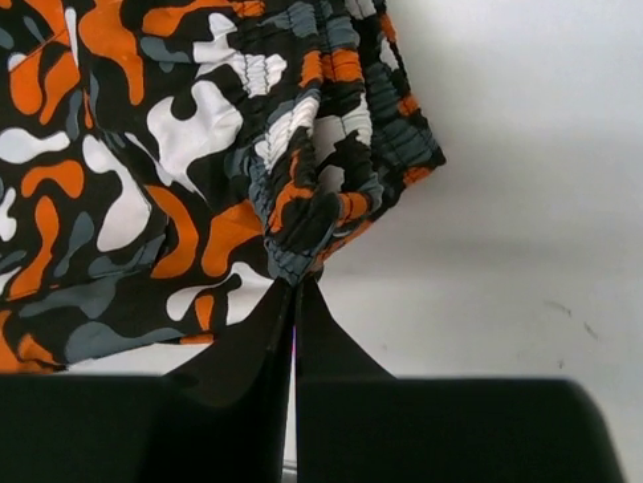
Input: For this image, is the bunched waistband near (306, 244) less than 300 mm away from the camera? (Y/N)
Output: Y
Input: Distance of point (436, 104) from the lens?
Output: 252 mm
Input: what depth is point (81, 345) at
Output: 208 mm
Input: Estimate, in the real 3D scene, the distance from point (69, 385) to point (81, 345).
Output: 195 mm
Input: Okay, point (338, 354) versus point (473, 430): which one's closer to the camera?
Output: point (473, 430)
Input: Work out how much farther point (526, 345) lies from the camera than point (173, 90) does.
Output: 111 mm
